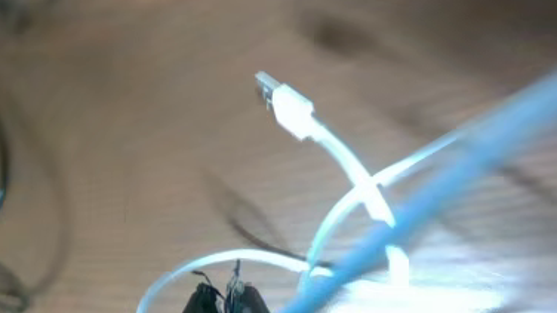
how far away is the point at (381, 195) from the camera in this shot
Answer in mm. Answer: That's 206 mm.
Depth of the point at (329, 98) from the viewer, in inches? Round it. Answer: About 8 in from the camera.
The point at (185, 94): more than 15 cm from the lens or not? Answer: yes
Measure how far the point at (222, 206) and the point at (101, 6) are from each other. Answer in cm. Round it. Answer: approx 13 cm
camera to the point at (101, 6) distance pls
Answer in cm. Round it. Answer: I'd estimate 26 cm.
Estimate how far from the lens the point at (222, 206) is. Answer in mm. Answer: It's 236 mm away.
